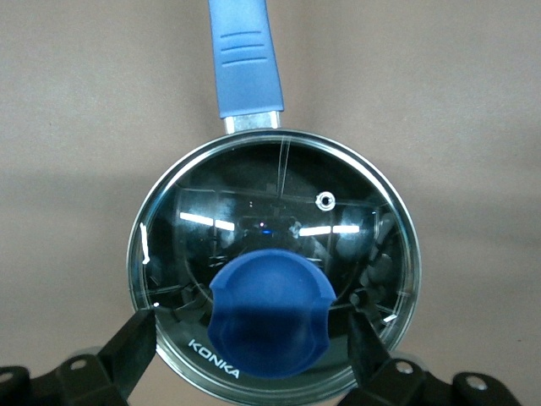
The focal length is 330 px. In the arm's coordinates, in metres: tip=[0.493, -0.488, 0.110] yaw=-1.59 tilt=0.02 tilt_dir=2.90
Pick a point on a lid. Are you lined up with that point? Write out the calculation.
Lid: at (292, 192)
Going straight down, the gripper lands at: (252, 330)
Error right in the picture: about 0.023 m
Error up in the picture: about 0.066 m
Picture right, in the arm's axes = (cos(yaw), sin(yaw)) = (cos(-1.59), sin(-1.59)) = (-0.019, -1.000)
Picture up, in the arm's axes = (-sin(yaw), cos(yaw)) = (1.000, -0.019)
Move = error right * picture right + error up * picture up = 0.023 * (-0.019, -1.000) + 0.066 * (1.000, -0.019) = (0.066, -0.024) m
New position = tip + move = (0.493, -0.488) + (0.066, -0.024) = (0.559, -0.512) m
Distance to move = sqrt(0.066^2 + (-0.024)^2) = 0.070 m
Lined up (within 0.02 m)? 0.070 >= 0.02, so no
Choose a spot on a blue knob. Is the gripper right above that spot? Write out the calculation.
Blue knob: at (273, 296)
Going straight down, the gripper lands at: (252, 330)
Error right in the picture: about 0.012 m
Error up in the picture: about 0.025 m
Picture right, in the arm's axes = (cos(yaw), sin(yaw)) = (cos(-1.59), sin(-1.59)) = (-0.019, -1.000)
Picture up, in the arm's axes = (-sin(yaw), cos(yaw)) = (1.000, -0.019)
Move = error right * picture right + error up * picture up = 0.012 * (-0.019, -1.000) + 0.025 * (1.000, -0.019) = (0.025, -0.012) m
New position = tip + move = (0.493, -0.488) + (0.025, -0.012) = (0.518, -0.500) m
Distance to move = sqrt(0.025^2 + (-0.012)^2) = 0.028 m
Lined up (within 0.02 m)? 0.028 >= 0.02, so no
